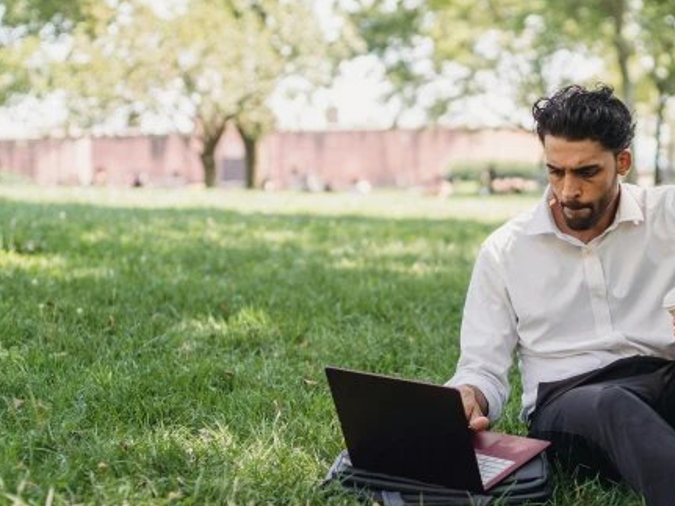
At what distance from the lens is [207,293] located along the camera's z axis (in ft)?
21.2

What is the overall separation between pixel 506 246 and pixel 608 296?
45 centimetres

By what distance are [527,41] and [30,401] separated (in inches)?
1385

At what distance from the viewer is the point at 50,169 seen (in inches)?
2407

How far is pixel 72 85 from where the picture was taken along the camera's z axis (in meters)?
28.3

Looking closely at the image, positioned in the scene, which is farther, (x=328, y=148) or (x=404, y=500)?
(x=328, y=148)

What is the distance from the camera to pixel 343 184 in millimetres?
57982

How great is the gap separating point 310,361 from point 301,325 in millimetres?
671

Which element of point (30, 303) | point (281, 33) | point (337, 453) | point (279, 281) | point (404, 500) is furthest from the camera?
point (281, 33)

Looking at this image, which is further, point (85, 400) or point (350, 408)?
point (85, 400)

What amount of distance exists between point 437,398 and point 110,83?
2680cm

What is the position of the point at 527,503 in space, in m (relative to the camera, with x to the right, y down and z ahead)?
(0.65, 0.87, 3.10)

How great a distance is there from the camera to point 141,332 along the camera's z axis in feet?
17.8

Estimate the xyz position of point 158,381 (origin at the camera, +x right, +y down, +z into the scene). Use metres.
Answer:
(-0.84, 0.61, 4.47)

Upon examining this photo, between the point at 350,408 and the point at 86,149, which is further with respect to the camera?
the point at 86,149

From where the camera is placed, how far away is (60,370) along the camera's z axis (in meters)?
4.62

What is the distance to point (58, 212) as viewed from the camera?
10548 millimetres

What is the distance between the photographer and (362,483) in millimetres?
3163

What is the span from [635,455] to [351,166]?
181 feet

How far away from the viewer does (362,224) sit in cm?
1132

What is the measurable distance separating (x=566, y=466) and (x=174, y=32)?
26231mm

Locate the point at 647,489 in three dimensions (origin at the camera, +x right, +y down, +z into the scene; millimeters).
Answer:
(985, 752, 2820)

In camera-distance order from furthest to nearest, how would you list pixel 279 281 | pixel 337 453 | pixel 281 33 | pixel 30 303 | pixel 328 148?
pixel 328 148 > pixel 281 33 > pixel 279 281 > pixel 30 303 > pixel 337 453
